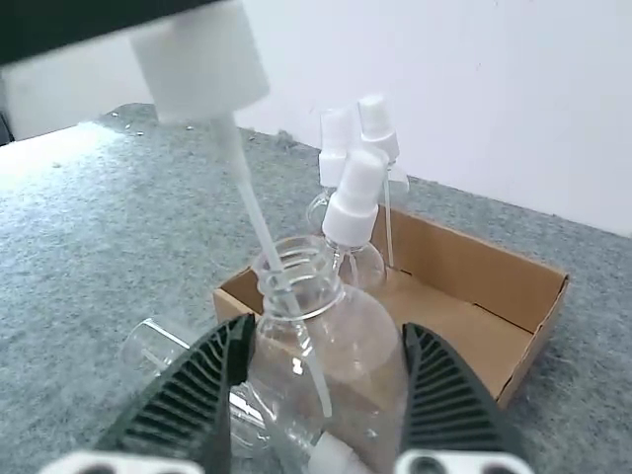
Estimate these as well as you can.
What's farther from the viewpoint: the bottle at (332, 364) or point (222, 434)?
bottle at (332, 364)
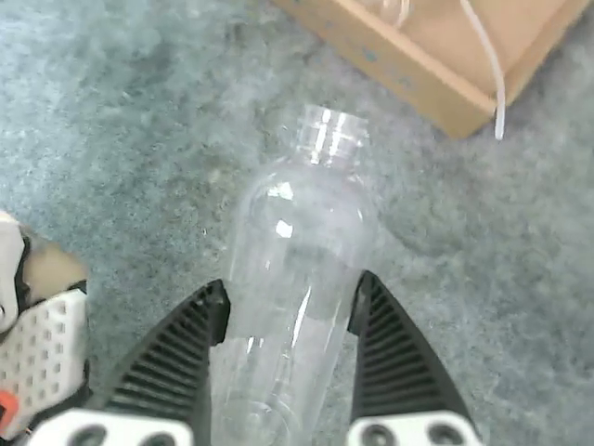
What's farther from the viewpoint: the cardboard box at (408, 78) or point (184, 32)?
point (184, 32)
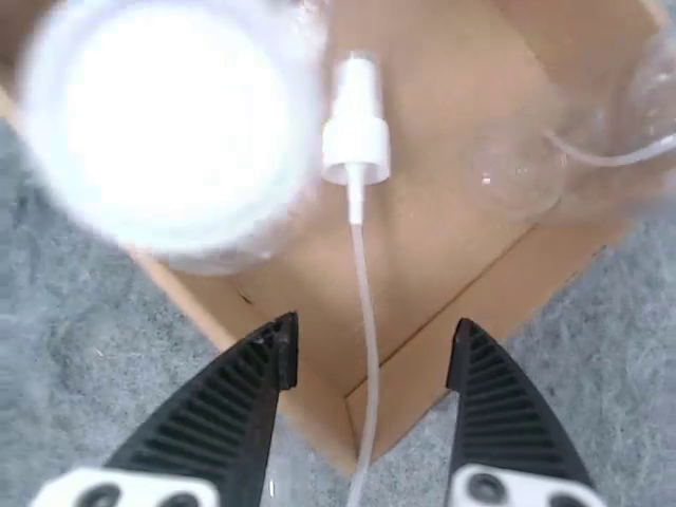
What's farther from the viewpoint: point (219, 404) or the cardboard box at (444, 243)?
cardboard box at (444, 243)
